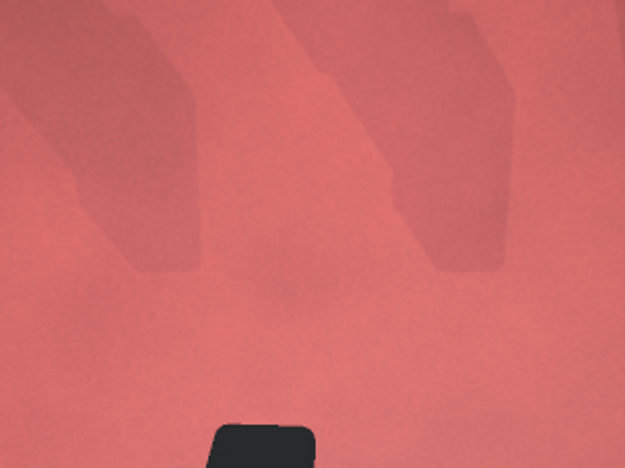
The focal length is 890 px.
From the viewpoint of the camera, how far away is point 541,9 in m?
0.118

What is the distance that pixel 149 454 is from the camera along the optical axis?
13.9 centimetres

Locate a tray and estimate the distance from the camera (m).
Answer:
(242,221), 0.127 m

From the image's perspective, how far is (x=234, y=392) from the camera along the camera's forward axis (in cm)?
13.5

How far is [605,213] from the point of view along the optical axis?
126mm

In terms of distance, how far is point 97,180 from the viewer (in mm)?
126

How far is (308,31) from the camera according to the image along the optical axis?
4.68 inches

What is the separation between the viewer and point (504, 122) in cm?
12.2

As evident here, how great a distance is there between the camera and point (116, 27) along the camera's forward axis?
0.391 feet
